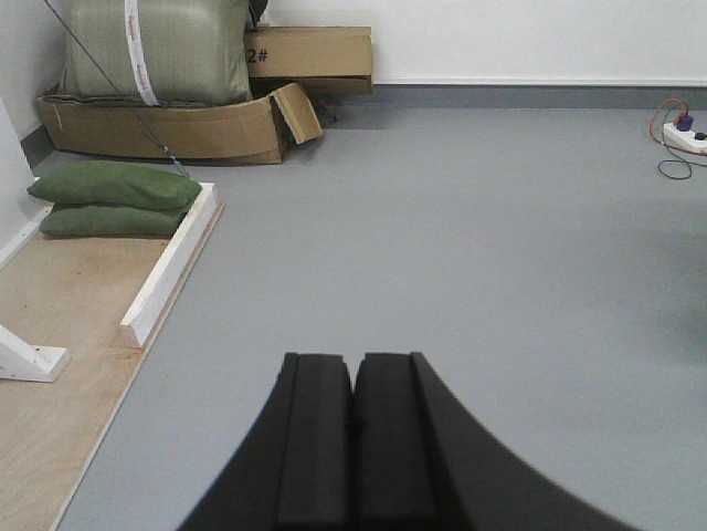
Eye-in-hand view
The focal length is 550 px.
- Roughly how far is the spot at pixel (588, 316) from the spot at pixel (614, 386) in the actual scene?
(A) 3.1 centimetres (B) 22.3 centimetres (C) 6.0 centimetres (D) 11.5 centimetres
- B
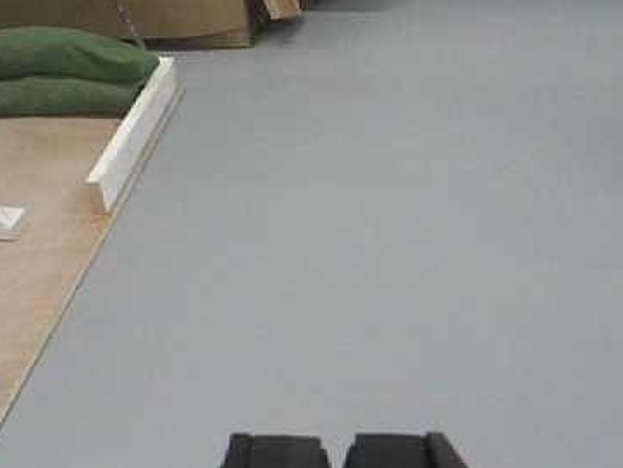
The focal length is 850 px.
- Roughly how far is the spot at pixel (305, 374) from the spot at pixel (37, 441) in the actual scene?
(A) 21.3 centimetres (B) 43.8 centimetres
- B
